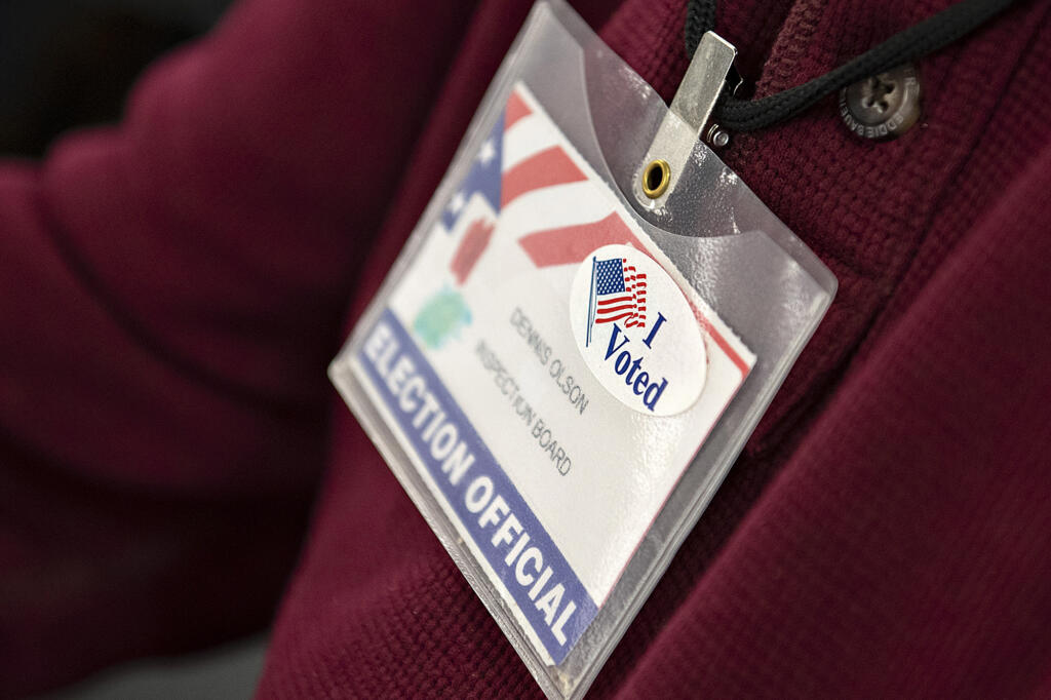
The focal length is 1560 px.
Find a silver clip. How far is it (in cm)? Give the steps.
Location: (686, 120)
Edge pixels: (644, 206), (724, 40)
Apparent size = √((724 − 644)² + (206 − 40)²) = 184 px
True size ≈ 3.8 cm
Distance = focal length × true size / apparent size = 1560 × 3.8 / 184 = 32.2 cm
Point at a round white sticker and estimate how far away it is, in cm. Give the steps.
Location: (637, 332)
Edge pixels: (595, 251), (682, 411)
Apparent size = √((682 − 595)² + (411 − 251)²) = 182 px
True size ≈ 3.7 cm
Distance = focal length × true size / apparent size = 1560 × 3.7 / 182 = 31.7 cm
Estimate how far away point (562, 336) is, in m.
0.336
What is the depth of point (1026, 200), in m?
0.291
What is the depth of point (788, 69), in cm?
31.5
